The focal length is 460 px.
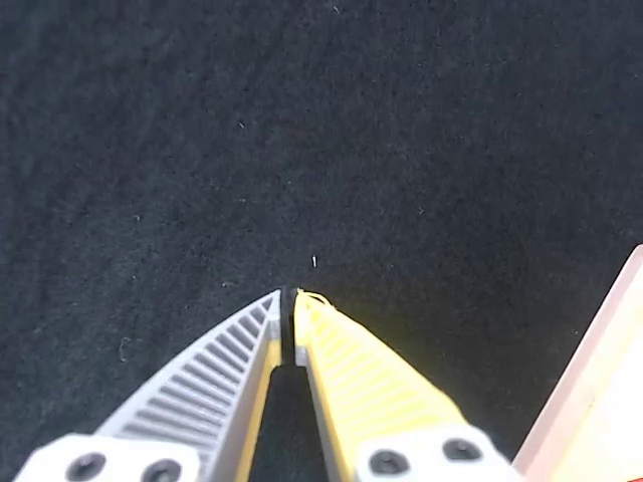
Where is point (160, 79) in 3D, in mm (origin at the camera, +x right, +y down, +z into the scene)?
(-54, -56, 165)

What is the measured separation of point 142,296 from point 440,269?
10.9cm

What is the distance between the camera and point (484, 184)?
0.596 ft

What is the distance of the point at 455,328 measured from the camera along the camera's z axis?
0.174m

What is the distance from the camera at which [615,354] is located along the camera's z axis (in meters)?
0.177

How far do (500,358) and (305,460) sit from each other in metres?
0.082

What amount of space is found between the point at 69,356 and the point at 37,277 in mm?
28

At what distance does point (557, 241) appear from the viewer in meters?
0.184

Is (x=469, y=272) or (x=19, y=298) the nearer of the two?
(x=19, y=298)

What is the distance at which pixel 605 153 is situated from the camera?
7.55 inches

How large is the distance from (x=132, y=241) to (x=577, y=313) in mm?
172

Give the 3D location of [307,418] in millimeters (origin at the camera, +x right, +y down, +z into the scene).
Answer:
(-1, 64, 160)

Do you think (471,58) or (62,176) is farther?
(471,58)

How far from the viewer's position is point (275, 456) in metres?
0.158

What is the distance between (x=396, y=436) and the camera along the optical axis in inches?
3.07

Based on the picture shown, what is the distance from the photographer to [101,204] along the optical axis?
15.8 centimetres

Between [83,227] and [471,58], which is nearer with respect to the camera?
[83,227]

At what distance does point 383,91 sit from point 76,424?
6.29 inches

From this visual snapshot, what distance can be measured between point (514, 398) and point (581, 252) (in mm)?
64

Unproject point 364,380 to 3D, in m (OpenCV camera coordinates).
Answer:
(0.012, 0.032, 0.100)

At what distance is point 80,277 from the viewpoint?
0.154 metres
